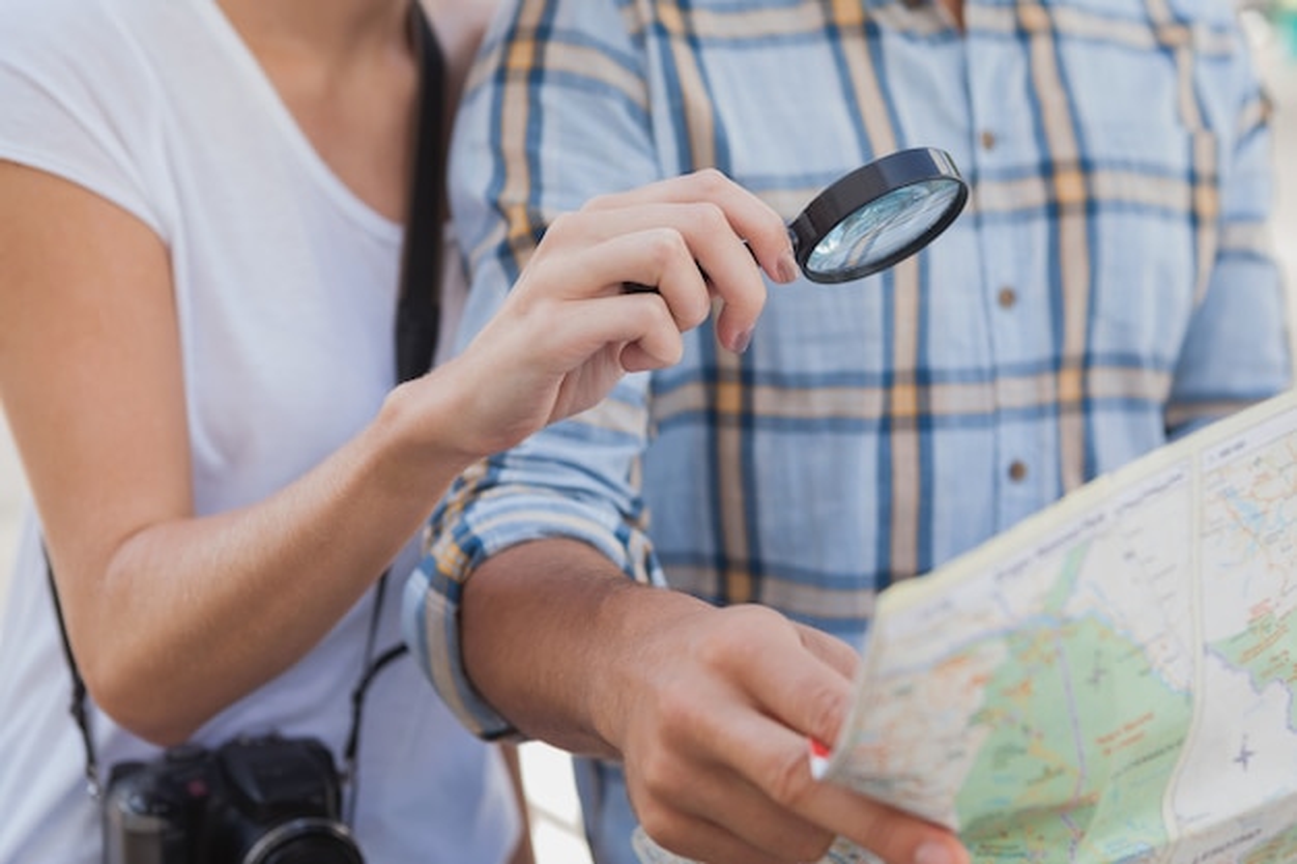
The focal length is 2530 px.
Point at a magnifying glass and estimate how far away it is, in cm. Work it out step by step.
Location: (873, 218)
Edge pixels: (628, 289), (960, 177)
Size in the image = √((960 − 628)² + (289 − 177)²) = 350 px
Actual size ≈ 14.4 cm
Distance = focal length × actual size / size in the image = 2530 × 14.4 / 350 = 104.1 cm
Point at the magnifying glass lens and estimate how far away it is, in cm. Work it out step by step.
Location: (883, 226)
Edge pixels: (809, 270), (960, 183)
Size in the image = √((960 − 809)² + (270 − 183)²) = 174 px
Actual size ≈ 7.3 cm
Distance = focal length × actual size / size in the image = 2530 × 7.3 / 174 = 106.1 cm
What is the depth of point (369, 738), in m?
1.37
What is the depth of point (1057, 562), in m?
0.87
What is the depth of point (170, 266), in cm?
126.5
